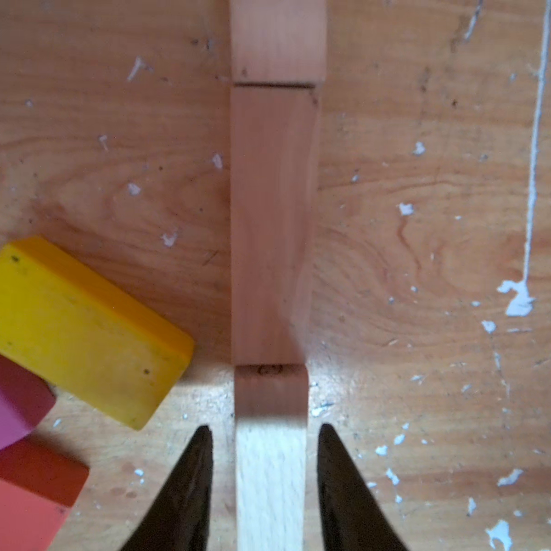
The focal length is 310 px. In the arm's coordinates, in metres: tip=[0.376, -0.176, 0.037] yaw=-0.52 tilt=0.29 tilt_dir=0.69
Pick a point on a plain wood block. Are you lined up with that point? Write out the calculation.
Plain wood block: at (276, 115)
Spot straight below the gripper: (263, 428)
Offset right in the picture: about 0.004 m
Offset up in the picture: about 0.089 m
Picture right, in the arm's axes = (cos(yaw), sin(yaw)) = (cos(-0.52), sin(-0.52)) = (0.868, -0.497)
Picture up, in the arm's axes = (-sin(yaw), cos(yaw)) = (0.497, 0.868)
Move = offset right * picture right + offset up * picture up = 0.004 * (0.868, -0.497) + 0.089 * (0.497, 0.868) = (0.048, 0.075) m
New position = tip + move = (0.376, -0.176) + (0.048, 0.075) = (0.424, -0.101) m
Length of the move = sqrt(0.048^2 + 0.075^2) = 0.089 m
Lined up (within 0.02 m)? 0.089 >= 0.02, so no
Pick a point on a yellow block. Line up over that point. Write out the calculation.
Yellow block: at (46, 312)
Spot straight below the gripper: (263, 428)
Offset right in the picture: about -0.062 m
Offset up in the picture: about 0.038 m
Picture right, in the arm's axes = (cos(yaw), sin(yaw)) = (cos(-0.52), sin(-0.52)) = (0.868, -0.497)
Picture up, in the arm's axes = (-sin(yaw), cos(yaw)) = (0.497, 0.868)
Move = offset right * picture right + offset up * picture up = -0.062 * (0.868, -0.497) + 0.038 * (0.497, 0.868) = (-0.035, 0.064) m
New position = tip + move = (0.376, -0.176) + (-0.035, 0.064) = (0.341, -0.112) m
Length of the move = sqrt((-0.035)^2 + 0.064^2) = 0.073 m
Lined up before the move (within 0.02 m)? 0.073 >= 0.02, so no
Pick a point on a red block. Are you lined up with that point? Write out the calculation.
Red block: at (19, 503)
Spot straight below the gripper: (263, 428)
Offset right in the picture: about -0.078 m
Offset up in the picture: about -0.022 m
Picture right, in the arm's axes = (cos(yaw), sin(yaw)) = (cos(-0.52), sin(-0.52)) = (0.868, -0.497)
Picture up, in the arm's axes = (-sin(yaw), cos(yaw)) = (0.497, 0.868)
Move = offset right * picture right + offset up * picture up = -0.078 * (0.868, -0.497) + (-0.022) * (0.497, 0.868) = (-0.079, 0.020) m
New position = tip + move = (0.376, -0.176) + (-0.079, 0.020) = (0.297, -0.156) m
Length of the move = sqrt((-0.079)^2 + 0.020^2) = 0.081 m
Lined up (within 0.02 m)? 0.081 >= 0.02, so no
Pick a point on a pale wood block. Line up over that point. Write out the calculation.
Pale wood block: at (279, 29)
Spot straight below the gripper: (263, 428)
Offset right in the picture: about 0.005 m
Offset up in the picture: about 0.109 m
Picture right, in the arm's axes = (cos(yaw), sin(yaw)) = (cos(-0.52), sin(-0.52)) = (0.868, -0.497)
Picture up, in the arm's axes = (-sin(yaw), cos(yaw)) = (0.497, 0.868)
Move = offset right * picture right + offset up * picture up = 0.005 * (0.868, -0.497) + 0.109 * (0.497, 0.868) = (0.059, 0.092) m
New position = tip + move = (0.376, -0.176) + (0.059, 0.092) = (0.435, -0.084) m
Length of the move = sqrt(0.059^2 + 0.092^2) = 0.109 m
Lined up before the move (within 0.02 m)? 0.109 >= 0.02, so no
